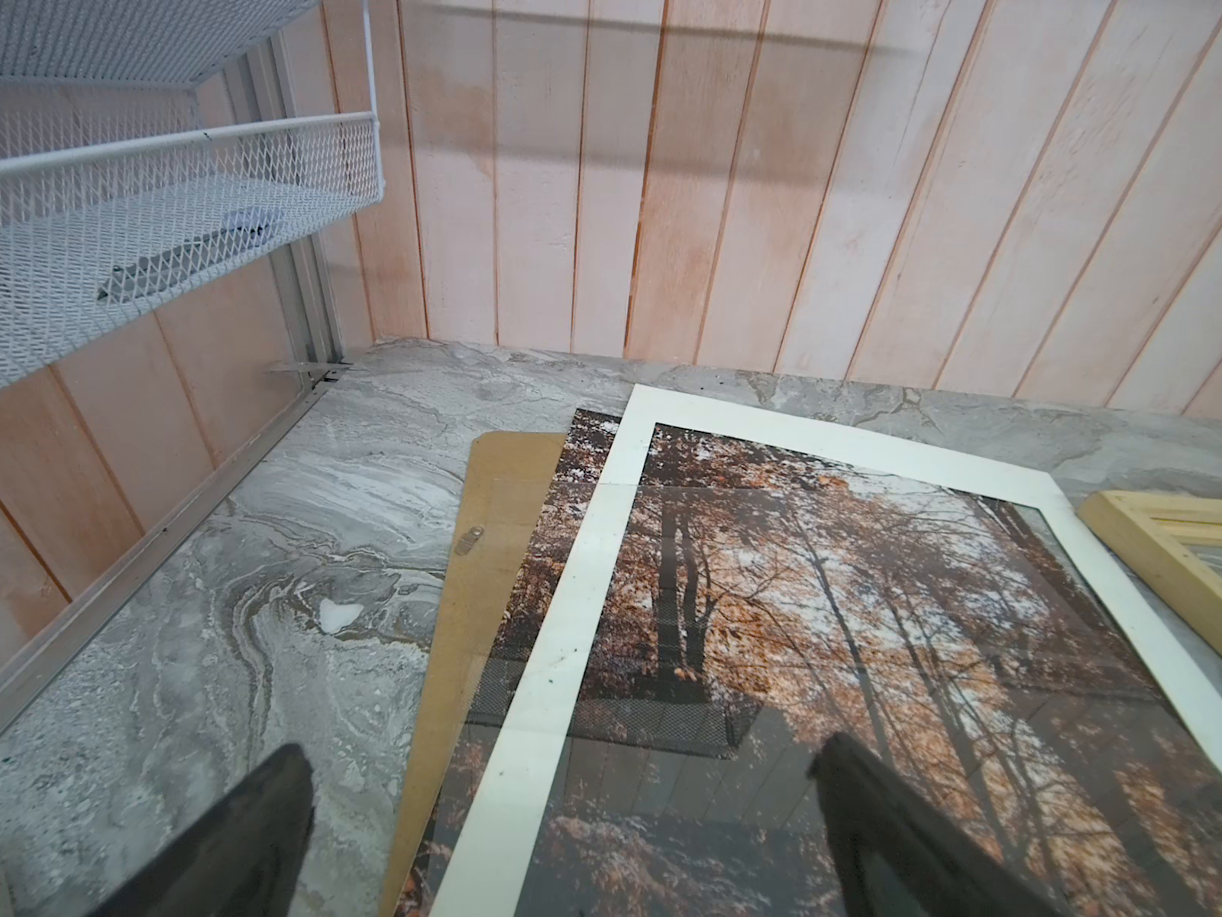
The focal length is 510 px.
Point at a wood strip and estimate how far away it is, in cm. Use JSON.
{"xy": [1039, 36], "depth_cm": 34.0}
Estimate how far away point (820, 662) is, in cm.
23.9
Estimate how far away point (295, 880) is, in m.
0.088
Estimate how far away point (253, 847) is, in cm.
7.6
